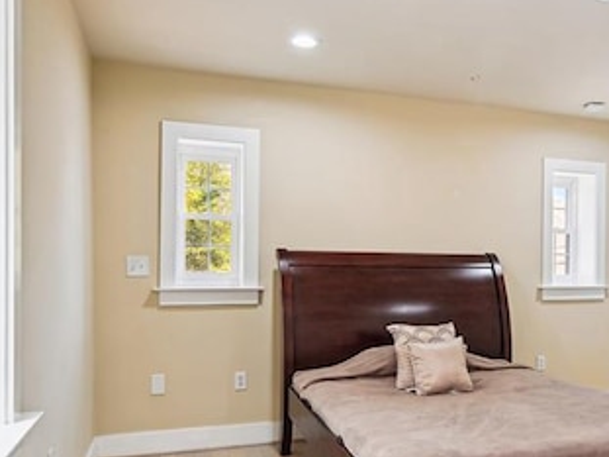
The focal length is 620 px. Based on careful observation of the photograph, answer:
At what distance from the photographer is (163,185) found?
421 centimetres

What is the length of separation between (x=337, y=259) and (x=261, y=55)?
1.39 meters

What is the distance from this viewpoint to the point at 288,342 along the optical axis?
399cm

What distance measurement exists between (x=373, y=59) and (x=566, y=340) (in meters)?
2.79

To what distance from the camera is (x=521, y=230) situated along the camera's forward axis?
4748 mm

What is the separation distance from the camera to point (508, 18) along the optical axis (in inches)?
119

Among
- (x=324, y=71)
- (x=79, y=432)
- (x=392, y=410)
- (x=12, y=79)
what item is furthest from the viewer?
(x=324, y=71)

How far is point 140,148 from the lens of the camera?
4.21 meters

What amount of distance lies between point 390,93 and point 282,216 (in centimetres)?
121

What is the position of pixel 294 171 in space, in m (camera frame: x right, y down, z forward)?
(-0.04, -0.39, 4.39)

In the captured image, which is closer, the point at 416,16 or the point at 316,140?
the point at 416,16

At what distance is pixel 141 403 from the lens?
163 inches

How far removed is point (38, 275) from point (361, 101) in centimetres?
275

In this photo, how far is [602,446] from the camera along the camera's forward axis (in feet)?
7.22

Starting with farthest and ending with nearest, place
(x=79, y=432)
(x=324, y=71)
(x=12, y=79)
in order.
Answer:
(x=324, y=71), (x=79, y=432), (x=12, y=79)

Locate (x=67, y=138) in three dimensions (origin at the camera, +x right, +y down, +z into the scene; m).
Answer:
(-1.05, -0.41, 3.11)

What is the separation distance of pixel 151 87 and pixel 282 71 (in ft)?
2.75

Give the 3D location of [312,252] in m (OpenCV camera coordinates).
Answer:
(0.07, 0.16, 4.29)

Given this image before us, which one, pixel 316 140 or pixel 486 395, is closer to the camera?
pixel 486 395

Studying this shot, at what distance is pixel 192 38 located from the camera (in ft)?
12.0

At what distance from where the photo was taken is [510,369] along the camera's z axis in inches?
150

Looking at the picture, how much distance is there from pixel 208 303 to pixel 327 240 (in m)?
0.90
